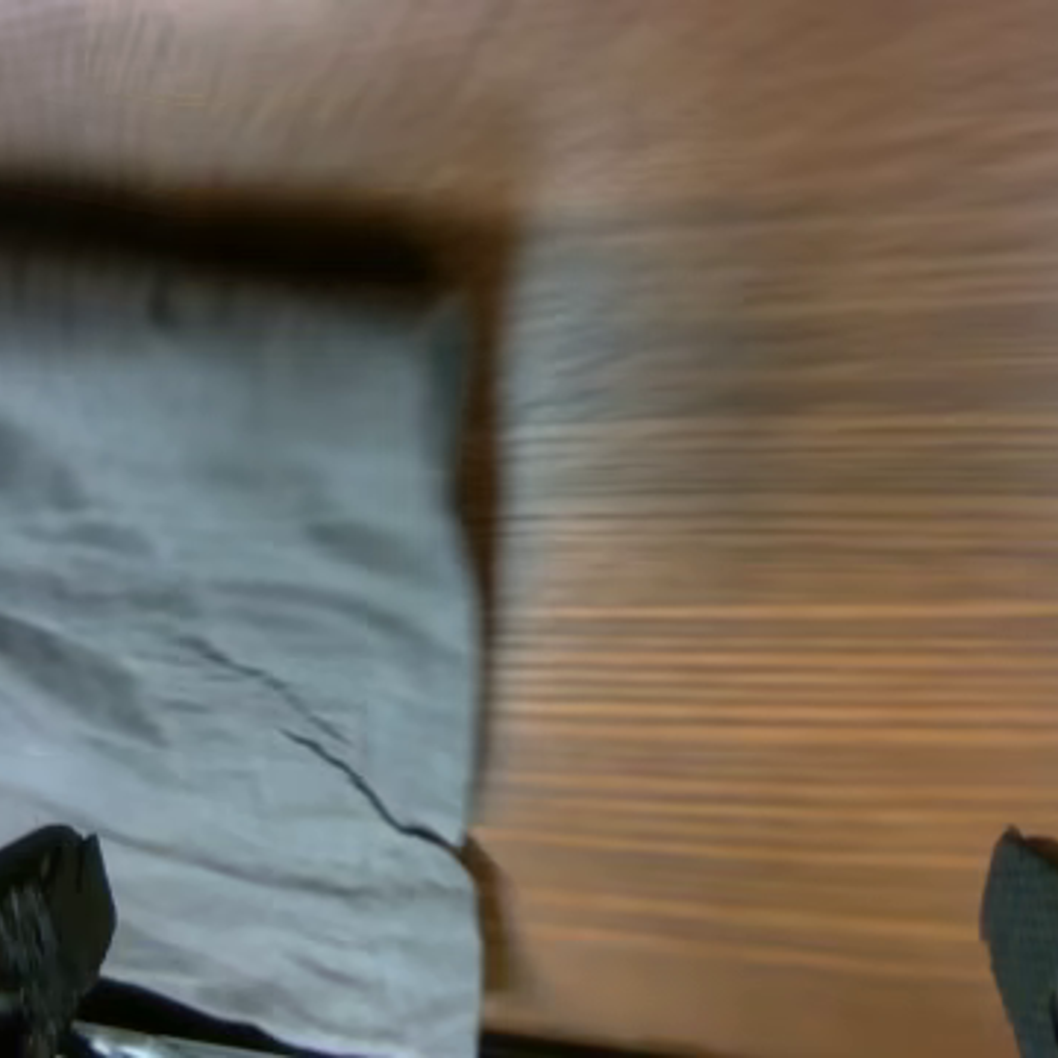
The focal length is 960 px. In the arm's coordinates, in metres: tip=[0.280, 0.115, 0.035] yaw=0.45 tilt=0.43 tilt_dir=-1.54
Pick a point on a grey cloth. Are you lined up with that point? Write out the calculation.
Grey cloth: pixel (74, 601)
Where the gripper would land: (614, 523)
Error right in the picture ≈ -0.094 m
Error up in the picture ≈ -0.039 m
Picture right, in the arm's axes = (cos(yaw), sin(yaw)) = (cos(0.45), sin(0.45)) = (0.900, 0.435)
Picture up, in the arm's axes = (-sin(yaw), cos(yaw)) = (-0.435, 0.900)
Move = error right · picture right + error up · picture up = -0.094 · (0.900, 0.435) + (-0.039) · (-0.435, 0.900) = (-0.068, -0.076) m
Goal = tip + move = (0.280, 0.115) + (-0.068, -0.076) = (0.212, 0.039) m
Distance to move = √((-0.068)² + (-0.076)²) = 0.102 m
Lined up (within 0.02 m)? 0.102 ≥ 0.02, so no
